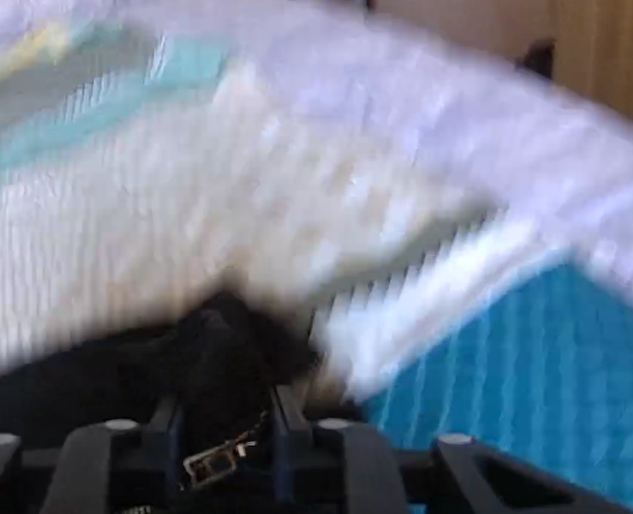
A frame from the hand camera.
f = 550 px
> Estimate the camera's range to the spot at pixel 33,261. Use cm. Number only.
29.6
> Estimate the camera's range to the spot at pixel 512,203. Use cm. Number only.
29.4
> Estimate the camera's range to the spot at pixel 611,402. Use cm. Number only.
18.3
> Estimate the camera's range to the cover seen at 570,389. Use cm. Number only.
19.1
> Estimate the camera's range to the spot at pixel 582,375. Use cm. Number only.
19.5
